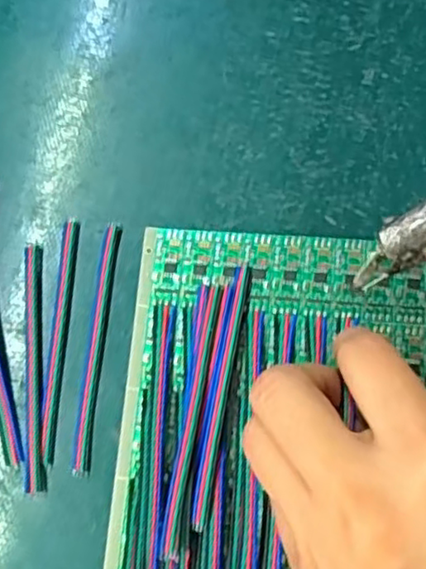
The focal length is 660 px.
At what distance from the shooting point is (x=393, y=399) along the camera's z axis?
0.188m

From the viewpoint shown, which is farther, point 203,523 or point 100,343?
point 100,343

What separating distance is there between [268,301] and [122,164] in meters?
0.086

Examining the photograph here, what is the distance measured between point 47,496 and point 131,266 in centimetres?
9.2

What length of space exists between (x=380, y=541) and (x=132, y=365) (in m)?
0.121

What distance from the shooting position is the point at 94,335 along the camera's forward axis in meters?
0.267

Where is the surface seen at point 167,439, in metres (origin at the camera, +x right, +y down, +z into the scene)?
(-0.017, 0.057, 0.252)

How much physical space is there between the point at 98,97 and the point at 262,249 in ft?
0.331

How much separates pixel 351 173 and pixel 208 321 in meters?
0.086

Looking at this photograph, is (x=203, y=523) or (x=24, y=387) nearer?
(x=203, y=523)

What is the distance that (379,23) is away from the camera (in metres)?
0.285

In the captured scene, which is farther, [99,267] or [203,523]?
[99,267]

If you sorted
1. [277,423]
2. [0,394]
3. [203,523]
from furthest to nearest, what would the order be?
[0,394] → [203,523] → [277,423]

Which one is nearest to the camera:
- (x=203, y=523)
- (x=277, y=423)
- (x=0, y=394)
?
(x=277, y=423)

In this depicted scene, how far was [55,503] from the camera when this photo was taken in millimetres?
253

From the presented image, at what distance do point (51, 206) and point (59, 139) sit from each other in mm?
31

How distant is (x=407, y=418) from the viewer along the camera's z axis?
0.182 meters

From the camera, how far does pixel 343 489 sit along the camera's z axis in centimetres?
17.9

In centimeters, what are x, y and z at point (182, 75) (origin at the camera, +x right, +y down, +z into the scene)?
(-1.4, -9.3, 28.6)

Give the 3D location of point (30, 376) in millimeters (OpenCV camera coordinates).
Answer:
(-72, 36, 265)

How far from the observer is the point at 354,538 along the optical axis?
6.87 inches

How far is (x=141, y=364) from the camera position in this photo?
0.261 meters

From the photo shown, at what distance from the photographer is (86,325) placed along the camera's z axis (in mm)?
269
